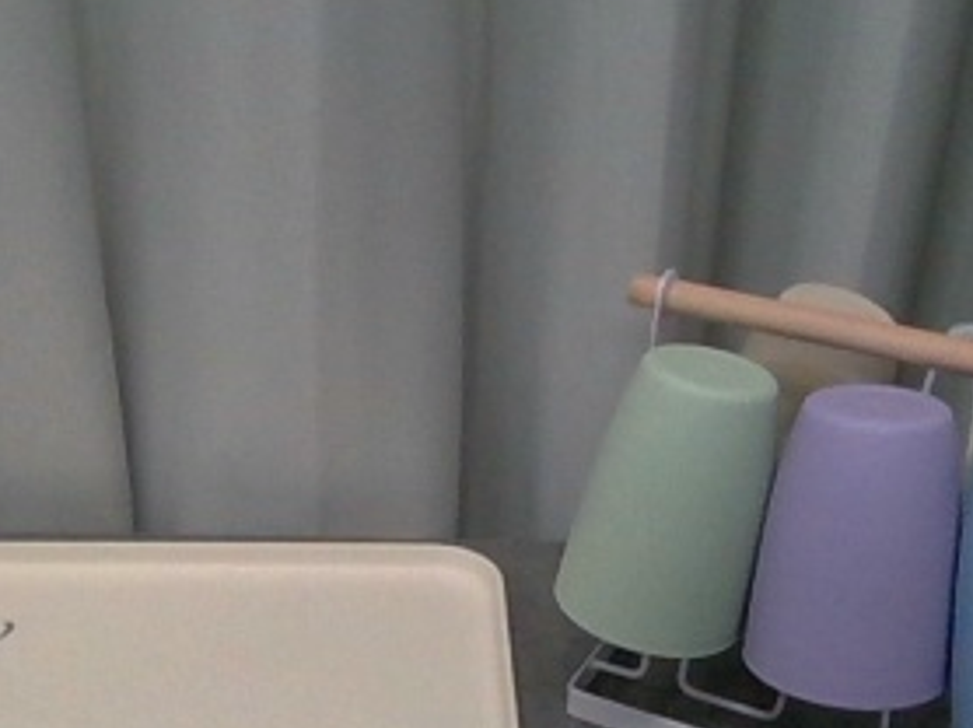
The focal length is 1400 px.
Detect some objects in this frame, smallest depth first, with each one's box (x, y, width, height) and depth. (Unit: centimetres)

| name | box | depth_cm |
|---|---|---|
| purple cup | [742, 385, 220, 325] | 49.9 |
| green cup | [556, 343, 221, 315] | 54.0 |

